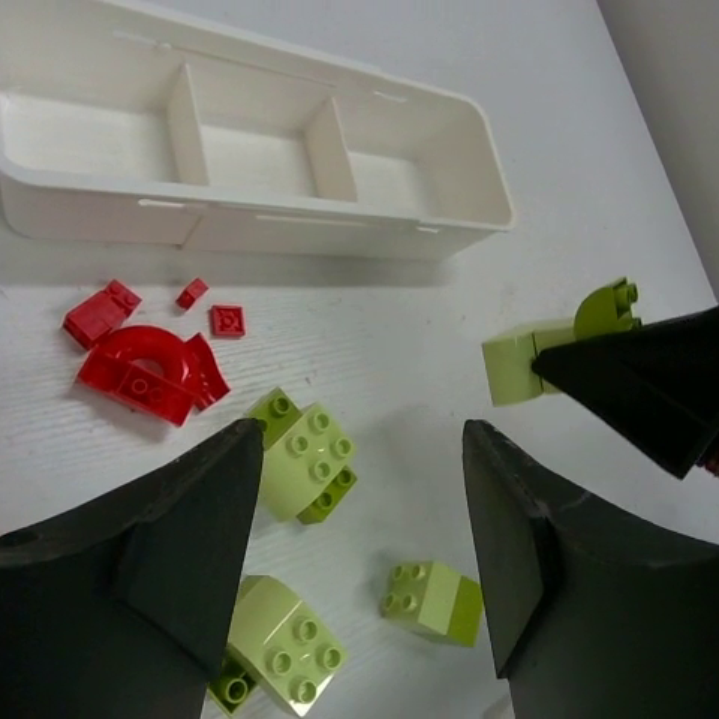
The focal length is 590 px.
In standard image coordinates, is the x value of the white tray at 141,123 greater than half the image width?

No.

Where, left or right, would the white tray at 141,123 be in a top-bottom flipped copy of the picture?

Left.

